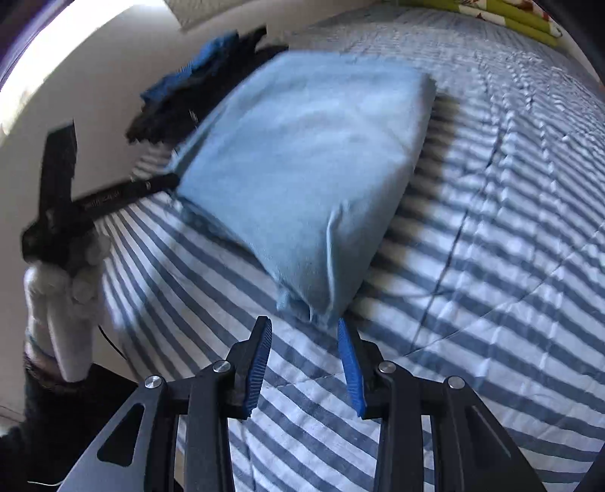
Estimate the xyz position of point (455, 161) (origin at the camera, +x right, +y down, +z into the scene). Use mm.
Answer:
(124, -81, 148)

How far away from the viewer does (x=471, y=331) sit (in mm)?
105

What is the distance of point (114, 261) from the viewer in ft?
0.94

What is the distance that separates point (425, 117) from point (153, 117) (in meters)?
0.38

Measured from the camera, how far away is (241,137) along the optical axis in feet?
0.64

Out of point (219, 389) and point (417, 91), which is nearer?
point (219, 389)

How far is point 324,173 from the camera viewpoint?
147 millimetres

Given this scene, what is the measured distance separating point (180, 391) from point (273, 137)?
192mm

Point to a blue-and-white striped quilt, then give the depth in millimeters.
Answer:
(492, 265), 113 millimeters

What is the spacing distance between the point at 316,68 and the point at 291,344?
0.26 meters

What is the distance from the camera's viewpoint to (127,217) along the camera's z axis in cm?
32.2

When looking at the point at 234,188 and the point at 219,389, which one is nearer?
the point at 219,389

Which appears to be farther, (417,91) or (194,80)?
(194,80)

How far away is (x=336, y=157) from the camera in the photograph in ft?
0.49

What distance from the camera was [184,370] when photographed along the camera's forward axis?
16.4 cm

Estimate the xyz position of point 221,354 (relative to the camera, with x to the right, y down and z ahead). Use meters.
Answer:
(-0.063, 0.071, 0.158)

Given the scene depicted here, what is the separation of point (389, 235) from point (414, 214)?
25 mm

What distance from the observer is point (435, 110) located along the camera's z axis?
6.93 inches
